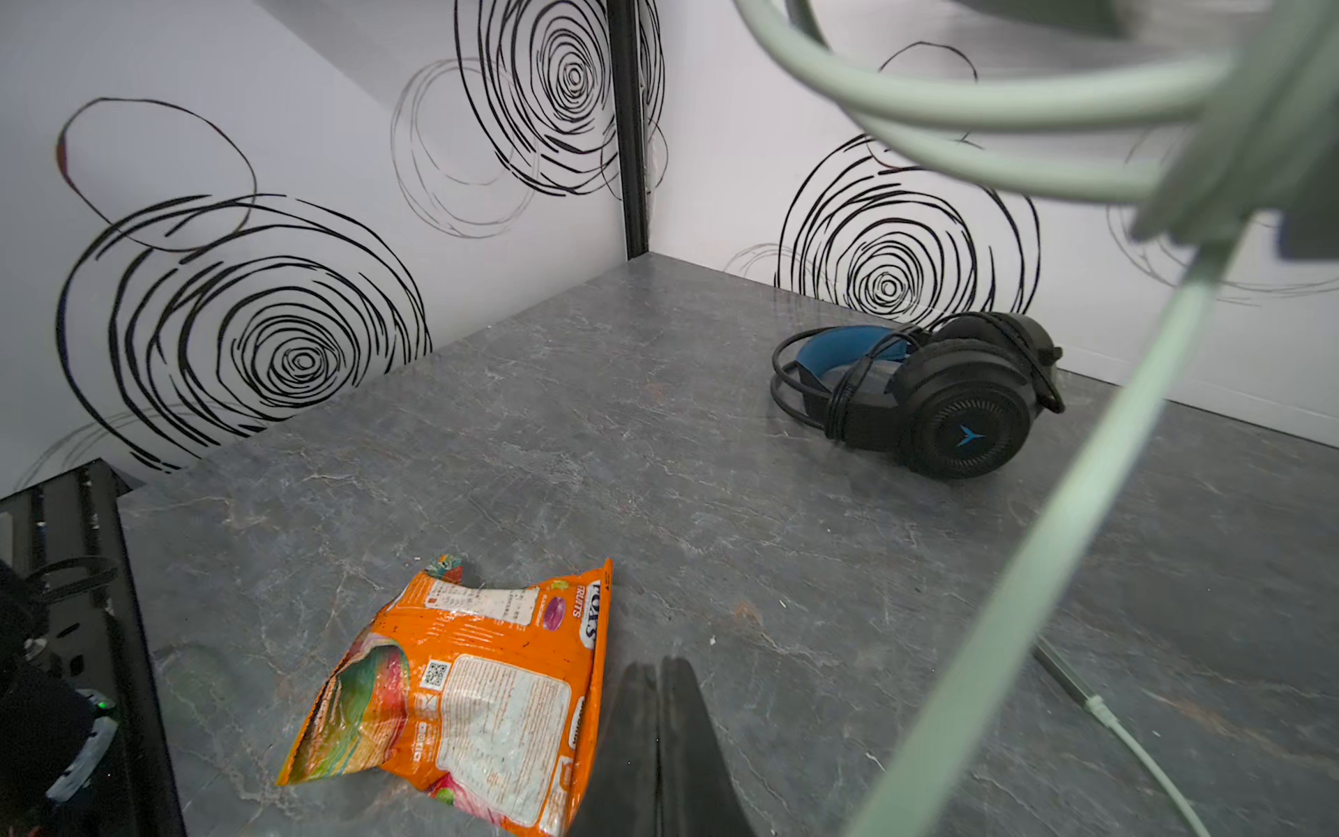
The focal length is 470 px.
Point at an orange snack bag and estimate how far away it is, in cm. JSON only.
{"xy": [457, 699], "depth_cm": 22.8}
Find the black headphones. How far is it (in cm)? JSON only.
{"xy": [946, 408], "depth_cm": 33.7}
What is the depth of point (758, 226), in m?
0.712
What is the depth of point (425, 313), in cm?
63.0
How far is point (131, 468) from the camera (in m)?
0.465
